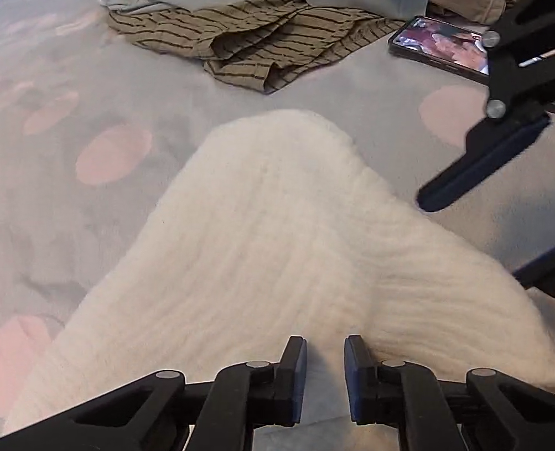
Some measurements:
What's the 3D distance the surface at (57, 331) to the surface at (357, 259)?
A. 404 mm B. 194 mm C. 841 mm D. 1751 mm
B

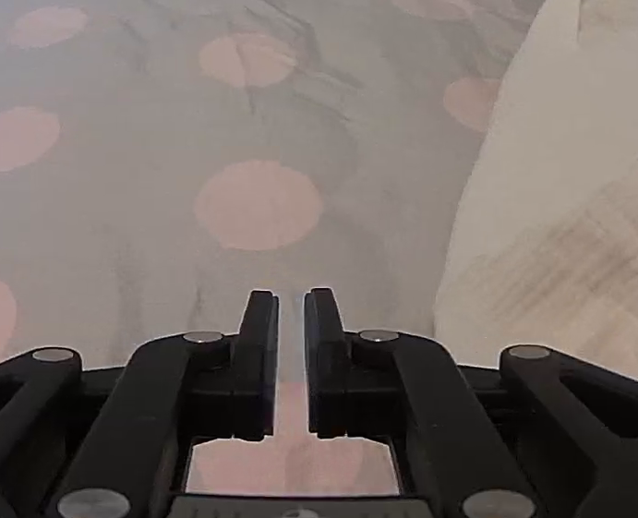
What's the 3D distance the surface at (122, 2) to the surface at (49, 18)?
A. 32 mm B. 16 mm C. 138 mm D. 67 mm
D

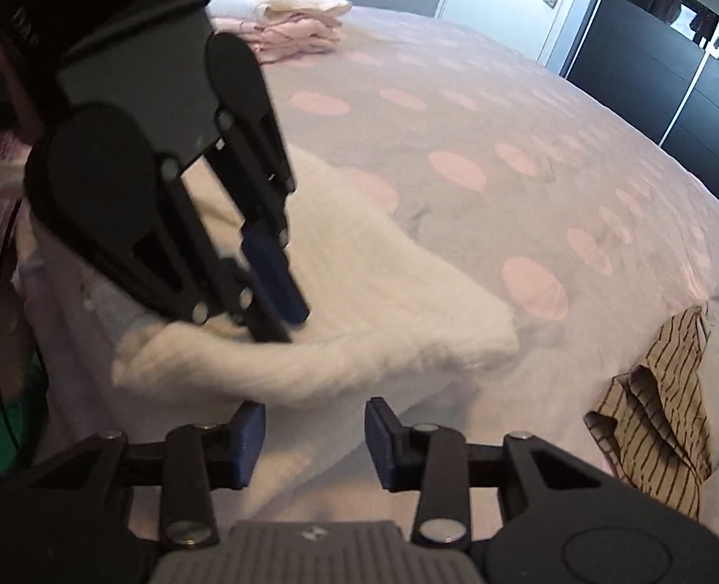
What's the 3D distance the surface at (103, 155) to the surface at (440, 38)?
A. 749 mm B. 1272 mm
B

